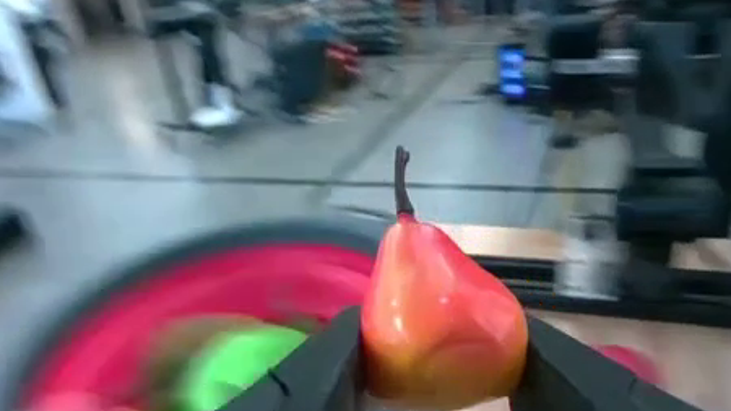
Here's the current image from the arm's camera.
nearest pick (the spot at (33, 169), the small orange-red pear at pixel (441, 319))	the small orange-red pear at pixel (441, 319)
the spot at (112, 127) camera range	4.6 m
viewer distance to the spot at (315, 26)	4.6 m
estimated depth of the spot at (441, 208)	2.7 m
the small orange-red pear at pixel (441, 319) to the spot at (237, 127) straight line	4.4 m
